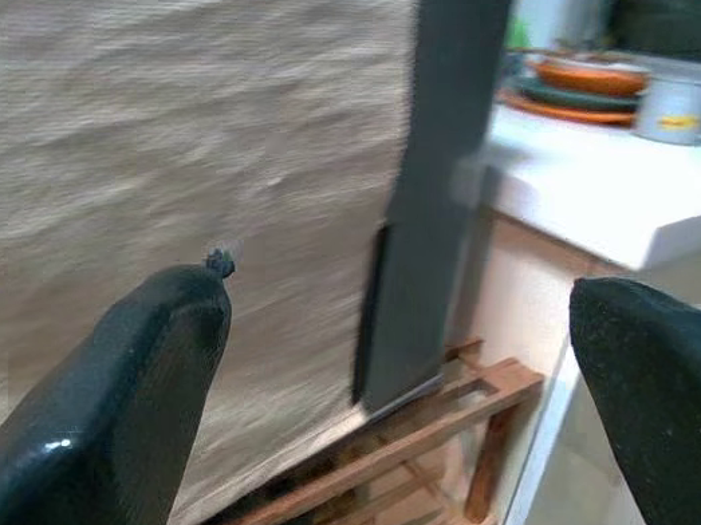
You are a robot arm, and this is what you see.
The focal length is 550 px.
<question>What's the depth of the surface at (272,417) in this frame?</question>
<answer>316 mm.</answer>
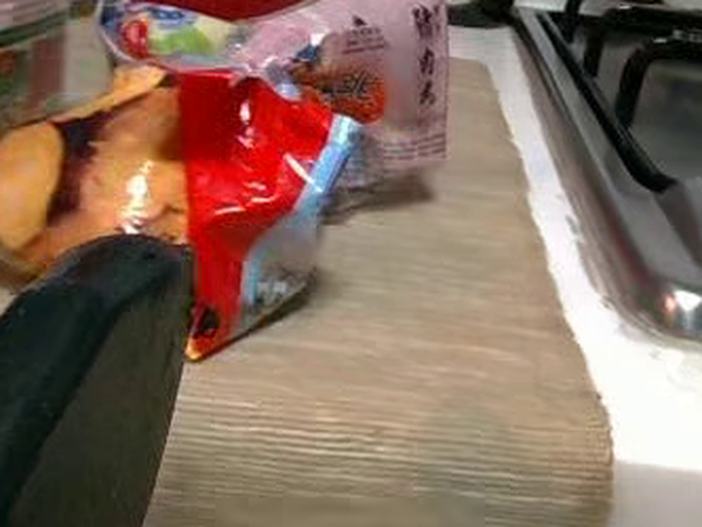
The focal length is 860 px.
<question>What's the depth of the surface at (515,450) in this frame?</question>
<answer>165 mm.</answer>
